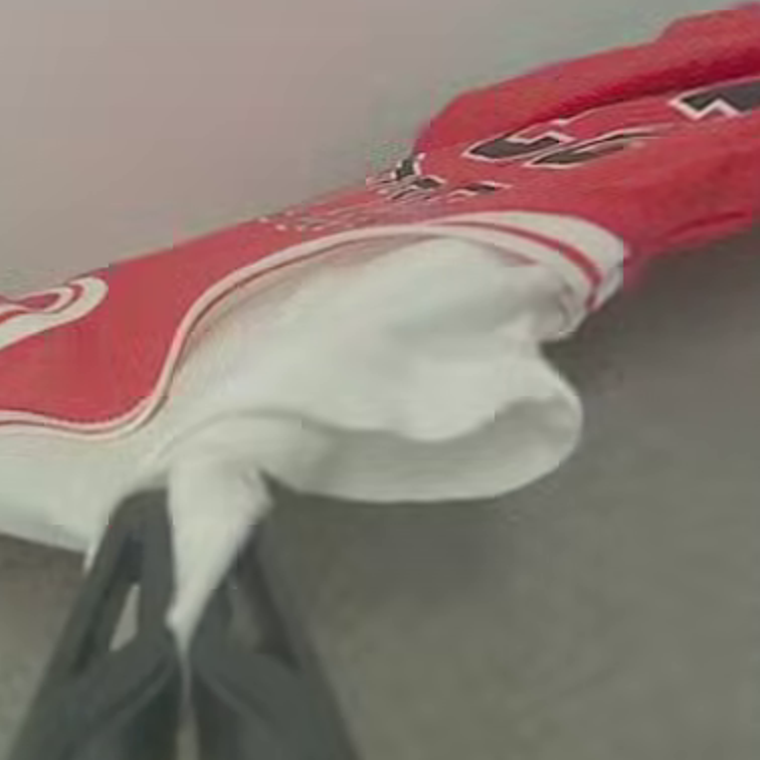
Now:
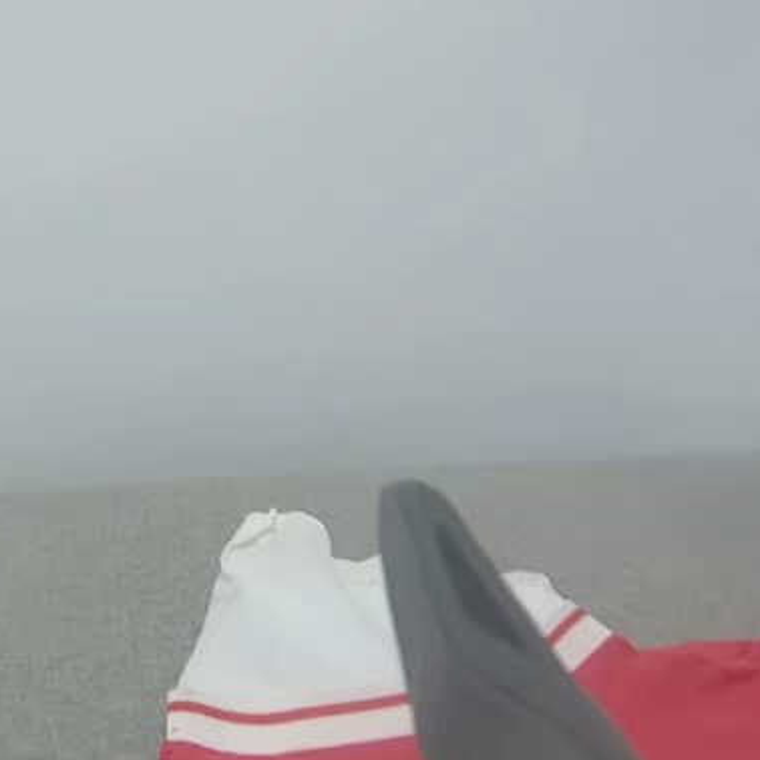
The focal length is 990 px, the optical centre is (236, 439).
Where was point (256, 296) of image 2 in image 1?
[248, 35]
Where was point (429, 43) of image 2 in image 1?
out of view
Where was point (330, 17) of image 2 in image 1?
out of view
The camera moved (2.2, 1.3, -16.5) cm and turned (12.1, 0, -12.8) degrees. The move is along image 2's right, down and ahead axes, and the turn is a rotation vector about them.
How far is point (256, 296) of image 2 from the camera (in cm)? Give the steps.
Match in image 1: (248, 35)
Lens distortion: small
Without the rotation = (248, 35) rotated by (-12.1, 0, 12.8) degrees = (309, 273)
Disparity in x = 309 - 256 = 53 px
Pixels from centre = 309 - 236 = 73 px
Depth = (focal length * move right - pixels from centre * move ahead) / disparity = (990 * 2.2 - 73 * (-16.5)) / 53 = (2178 - (-1204.5)) / 53 = 3382.5 / 53 = 63.8 cm
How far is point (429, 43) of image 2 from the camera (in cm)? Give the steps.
Match in image 1: out of view, so can't triangulate
Estimated depth: about 57.6 cm
